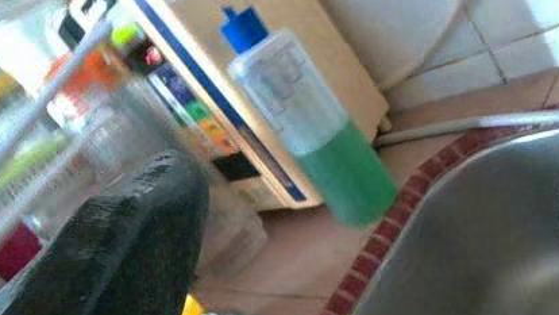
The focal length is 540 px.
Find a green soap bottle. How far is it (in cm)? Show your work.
Pixel: (311, 137)
Edge pixels: (229, 8), (381, 215)
Span in the image = √((381 - 229)² + (215 - 8)²) = 257 px
True span ≈ 20.3 cm
Distance = focal length × true span / span in the image = 540 × 20.3 / 257 = 42.7 cm
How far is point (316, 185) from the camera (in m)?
0.46
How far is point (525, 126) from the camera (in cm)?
43.7
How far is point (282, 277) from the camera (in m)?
0.47
